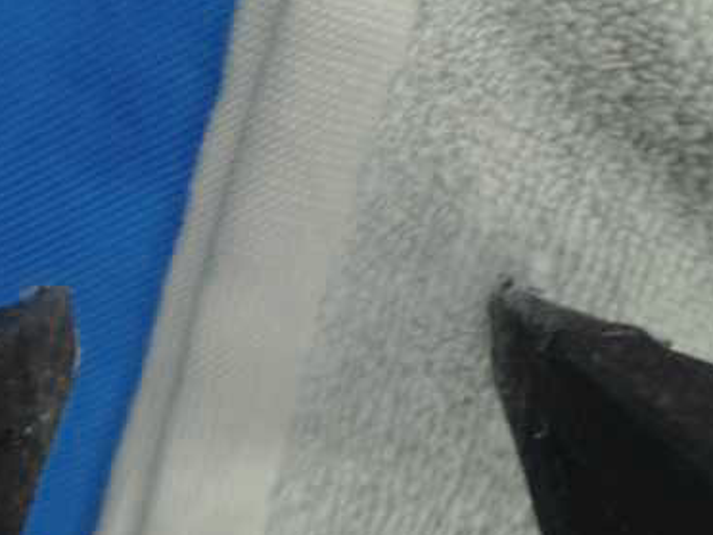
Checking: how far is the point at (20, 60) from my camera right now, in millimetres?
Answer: around 152 millimetres
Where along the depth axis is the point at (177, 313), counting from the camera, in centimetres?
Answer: around 16.1 centimetres
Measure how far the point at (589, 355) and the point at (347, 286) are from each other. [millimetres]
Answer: around 37 millimetres
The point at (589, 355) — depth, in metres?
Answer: around 0.131 metres
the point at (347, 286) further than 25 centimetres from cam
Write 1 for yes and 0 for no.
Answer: 0
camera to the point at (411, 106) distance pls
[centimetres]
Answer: around 14.9 centimetres
